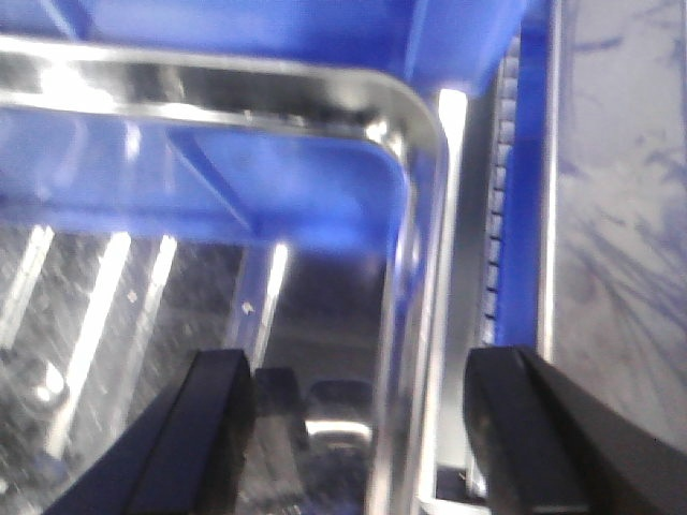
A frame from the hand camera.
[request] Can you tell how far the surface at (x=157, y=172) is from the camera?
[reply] It's roughly 24.9 cm from the lens.
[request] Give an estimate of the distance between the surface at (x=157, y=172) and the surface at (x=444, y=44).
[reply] About 14.0 cm apart.
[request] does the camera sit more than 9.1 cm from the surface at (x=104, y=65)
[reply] yes
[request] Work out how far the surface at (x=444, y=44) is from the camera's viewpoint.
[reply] The depth is 20.3 cm.
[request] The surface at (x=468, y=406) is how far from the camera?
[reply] Approximately 11.4 cm.
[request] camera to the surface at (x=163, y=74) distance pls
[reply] It's roughly 20.5 cm from the lens.
